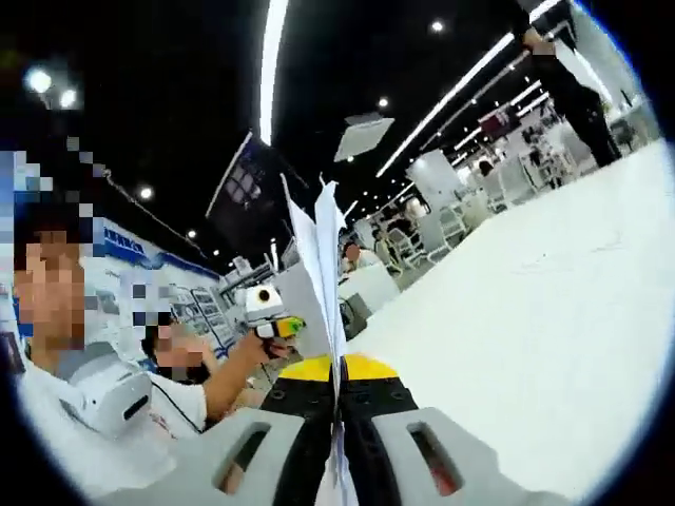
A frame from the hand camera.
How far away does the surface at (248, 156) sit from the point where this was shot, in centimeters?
Close to 79.9 centimeters.
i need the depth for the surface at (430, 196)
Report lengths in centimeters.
524.7 centimeters.
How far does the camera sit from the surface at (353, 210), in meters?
The surface at (353, 210) sits about 5.450 meters away.
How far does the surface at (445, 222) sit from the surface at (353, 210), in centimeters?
260.5 centimeters or so.
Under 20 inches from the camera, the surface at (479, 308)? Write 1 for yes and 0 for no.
1
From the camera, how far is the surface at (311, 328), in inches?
Roughly 11.7 inches.
